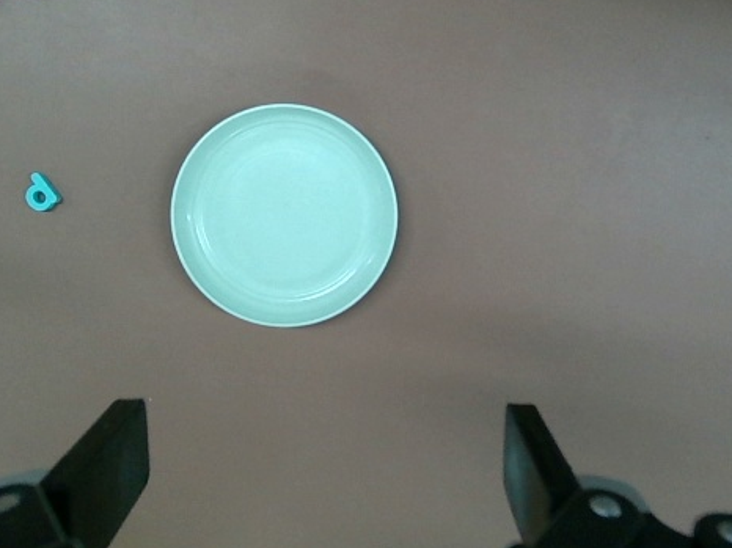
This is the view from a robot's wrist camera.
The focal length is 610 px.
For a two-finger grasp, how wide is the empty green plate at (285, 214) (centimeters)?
20.1
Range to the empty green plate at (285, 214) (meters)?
0.554
